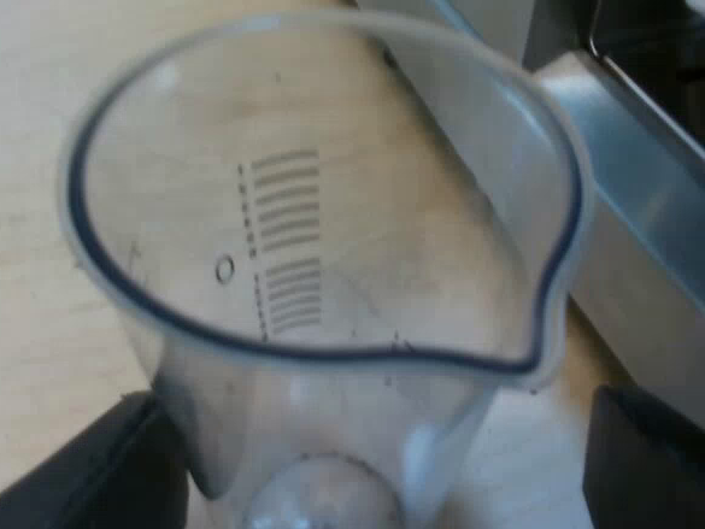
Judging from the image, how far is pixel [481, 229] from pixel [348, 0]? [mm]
139
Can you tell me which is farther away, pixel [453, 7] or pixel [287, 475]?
pixel [453, 7]
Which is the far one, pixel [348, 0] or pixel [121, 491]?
pixel [348, 0]
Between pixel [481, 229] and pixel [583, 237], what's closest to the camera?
pixel [583, 237]
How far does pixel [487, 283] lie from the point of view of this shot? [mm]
211
